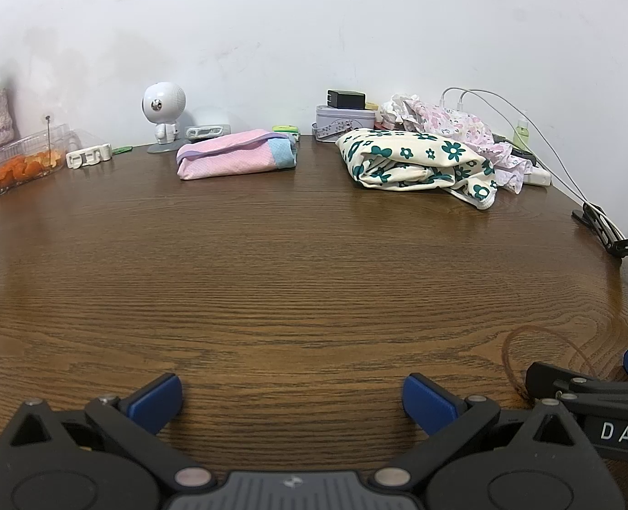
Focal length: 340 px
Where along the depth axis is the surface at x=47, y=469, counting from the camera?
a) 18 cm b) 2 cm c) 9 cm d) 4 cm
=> d) 4 cm
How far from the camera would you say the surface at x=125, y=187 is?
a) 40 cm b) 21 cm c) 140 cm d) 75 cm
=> a) 40 cm
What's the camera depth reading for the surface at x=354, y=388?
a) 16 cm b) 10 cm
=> a) 16 cm
